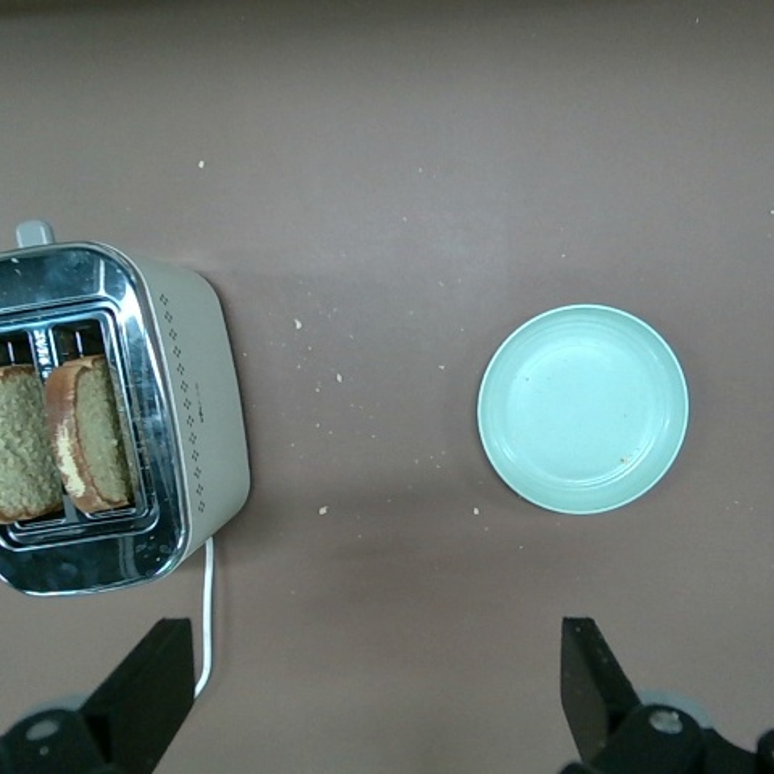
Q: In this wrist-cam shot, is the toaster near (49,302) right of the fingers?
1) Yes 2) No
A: 2
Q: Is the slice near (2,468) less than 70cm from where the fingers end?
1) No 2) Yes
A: 2
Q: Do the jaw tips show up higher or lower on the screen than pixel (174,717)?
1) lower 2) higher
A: 2
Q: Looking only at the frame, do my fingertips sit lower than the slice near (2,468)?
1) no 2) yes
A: 2
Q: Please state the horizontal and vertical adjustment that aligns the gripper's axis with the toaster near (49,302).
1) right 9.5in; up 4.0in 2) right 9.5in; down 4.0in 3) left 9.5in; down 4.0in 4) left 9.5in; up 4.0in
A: 4
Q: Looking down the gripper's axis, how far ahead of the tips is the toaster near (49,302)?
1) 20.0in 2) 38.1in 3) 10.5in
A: 3
